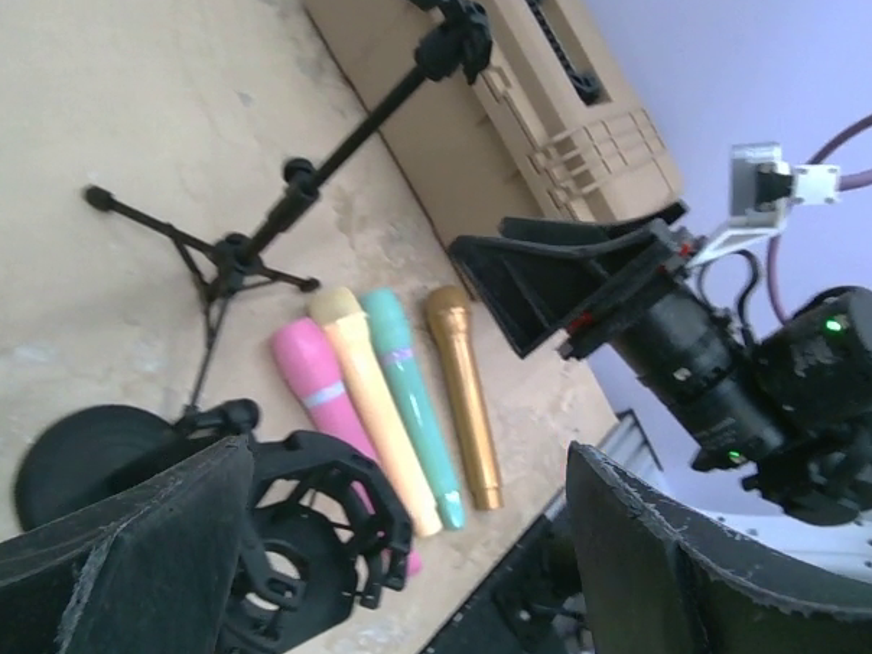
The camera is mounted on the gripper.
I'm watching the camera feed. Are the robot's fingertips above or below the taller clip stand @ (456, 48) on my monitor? Below.
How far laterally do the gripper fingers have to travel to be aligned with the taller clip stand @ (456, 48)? 0.6 inches right.
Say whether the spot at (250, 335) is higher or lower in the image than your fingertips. Higher.
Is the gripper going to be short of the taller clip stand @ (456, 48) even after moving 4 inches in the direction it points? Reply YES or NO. YES.
